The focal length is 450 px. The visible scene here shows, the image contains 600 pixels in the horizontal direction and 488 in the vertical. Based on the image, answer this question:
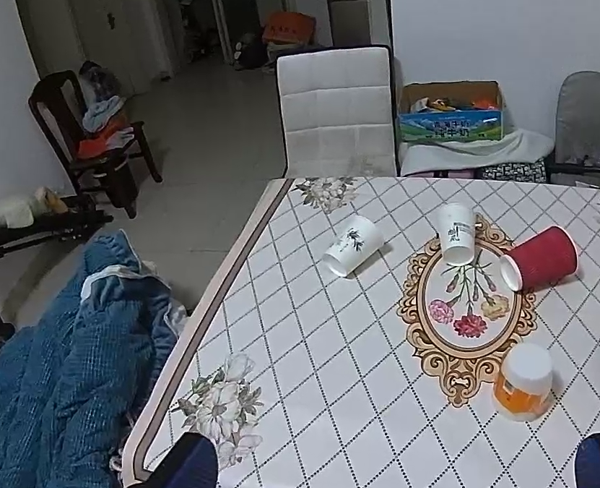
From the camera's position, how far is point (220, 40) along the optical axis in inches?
183.81

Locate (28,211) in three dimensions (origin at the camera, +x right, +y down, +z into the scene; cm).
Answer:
(-134.5, -20.2, 187.9)

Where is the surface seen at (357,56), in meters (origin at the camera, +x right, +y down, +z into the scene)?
(0.166, -0.642, 1.408)

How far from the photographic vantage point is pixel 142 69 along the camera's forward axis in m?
4.606

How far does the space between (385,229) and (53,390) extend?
3.233 ft

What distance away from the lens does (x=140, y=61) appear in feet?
14.937

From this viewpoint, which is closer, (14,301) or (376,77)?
(376,77)

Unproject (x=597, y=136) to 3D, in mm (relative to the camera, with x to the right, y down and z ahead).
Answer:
(1005, -417, 1263)

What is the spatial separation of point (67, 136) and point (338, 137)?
1792 mm

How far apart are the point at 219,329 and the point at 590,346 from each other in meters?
0.569

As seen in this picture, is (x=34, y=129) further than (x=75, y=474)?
Yes

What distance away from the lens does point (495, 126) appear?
4.156 ft

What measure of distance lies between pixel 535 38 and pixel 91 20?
14.121 feet

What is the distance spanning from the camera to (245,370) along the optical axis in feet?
2.053

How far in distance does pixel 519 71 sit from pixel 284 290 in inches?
47.31

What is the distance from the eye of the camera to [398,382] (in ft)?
1.813

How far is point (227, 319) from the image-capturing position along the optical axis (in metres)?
0.716

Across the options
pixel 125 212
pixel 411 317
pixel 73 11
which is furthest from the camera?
pixel 73 11

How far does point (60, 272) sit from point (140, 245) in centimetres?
53.5

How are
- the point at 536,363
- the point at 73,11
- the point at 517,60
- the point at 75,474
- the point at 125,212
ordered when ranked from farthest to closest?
the point at 73,11
the point at 125,212
the point at 517,60
the point at 75,474
the point at 536,363

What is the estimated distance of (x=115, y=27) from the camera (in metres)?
4.150

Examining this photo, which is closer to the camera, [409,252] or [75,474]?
[409,252]

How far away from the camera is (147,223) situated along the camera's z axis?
7.977ft
